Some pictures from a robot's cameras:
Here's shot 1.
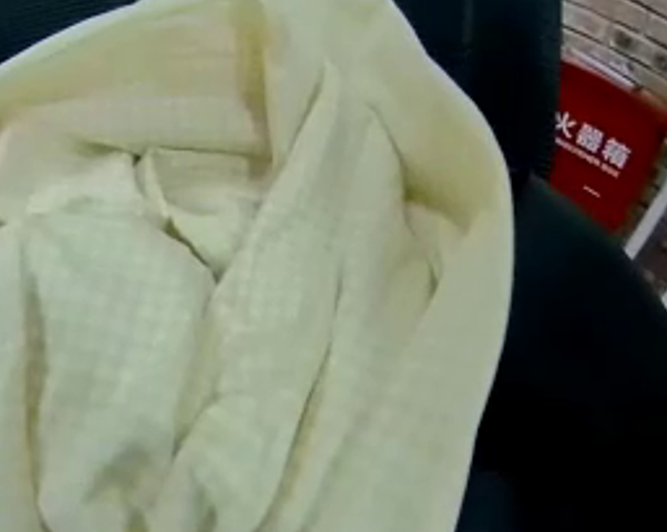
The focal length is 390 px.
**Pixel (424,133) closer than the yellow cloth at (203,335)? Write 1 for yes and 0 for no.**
0

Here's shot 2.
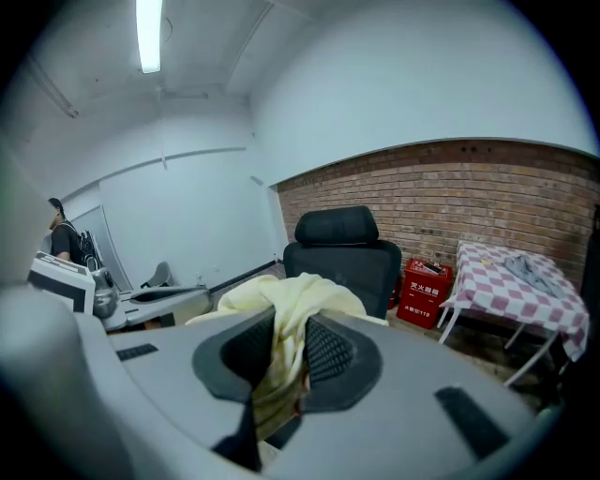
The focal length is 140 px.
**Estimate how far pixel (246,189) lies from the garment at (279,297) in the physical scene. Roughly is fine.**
2203 mm

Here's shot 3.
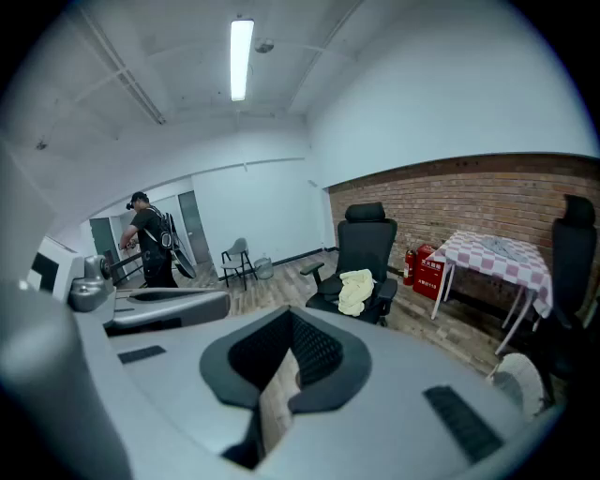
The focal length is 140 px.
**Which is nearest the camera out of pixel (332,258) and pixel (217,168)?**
pixel (217,168)

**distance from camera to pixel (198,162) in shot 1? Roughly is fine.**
165 mm

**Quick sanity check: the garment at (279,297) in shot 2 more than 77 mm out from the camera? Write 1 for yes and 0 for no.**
1

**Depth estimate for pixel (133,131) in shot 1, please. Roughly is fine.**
154 mm

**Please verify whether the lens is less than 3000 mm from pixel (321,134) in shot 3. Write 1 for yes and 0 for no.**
1

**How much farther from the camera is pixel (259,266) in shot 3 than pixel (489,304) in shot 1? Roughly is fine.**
2199 mm

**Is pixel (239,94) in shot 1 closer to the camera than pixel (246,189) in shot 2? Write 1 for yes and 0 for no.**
1

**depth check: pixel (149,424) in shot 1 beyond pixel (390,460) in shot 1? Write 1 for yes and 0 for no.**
0

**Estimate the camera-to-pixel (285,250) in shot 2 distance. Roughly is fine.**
701 mm

